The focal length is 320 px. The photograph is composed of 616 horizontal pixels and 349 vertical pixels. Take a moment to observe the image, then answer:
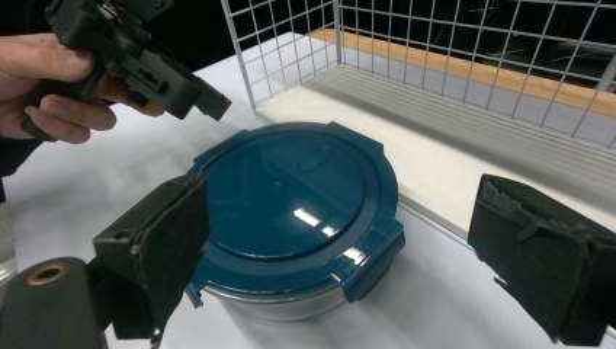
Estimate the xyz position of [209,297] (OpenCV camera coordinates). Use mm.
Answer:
(-70, 89, 226)

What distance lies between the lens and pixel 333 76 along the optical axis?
42.7 cm

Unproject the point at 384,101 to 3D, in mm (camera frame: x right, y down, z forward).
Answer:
(89, -85, 366)

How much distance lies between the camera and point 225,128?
0.390 m

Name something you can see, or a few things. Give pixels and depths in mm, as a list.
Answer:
- box (294, 199): 191 mm

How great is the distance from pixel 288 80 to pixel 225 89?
0.094 meters

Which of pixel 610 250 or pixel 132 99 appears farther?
pixel 132 99

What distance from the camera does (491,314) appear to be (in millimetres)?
194

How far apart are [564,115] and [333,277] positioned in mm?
316

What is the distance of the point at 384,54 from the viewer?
0.475 metres

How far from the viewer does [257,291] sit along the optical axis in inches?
5.95

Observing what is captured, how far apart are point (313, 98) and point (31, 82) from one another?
0.265 m

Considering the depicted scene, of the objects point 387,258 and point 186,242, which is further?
point 387,258

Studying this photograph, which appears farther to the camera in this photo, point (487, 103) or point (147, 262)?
point (487, 103)

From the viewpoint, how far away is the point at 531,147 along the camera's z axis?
278mm

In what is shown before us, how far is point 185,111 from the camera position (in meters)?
0.197

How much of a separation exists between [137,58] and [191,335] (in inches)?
7.05

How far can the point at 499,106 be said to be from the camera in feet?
1.109
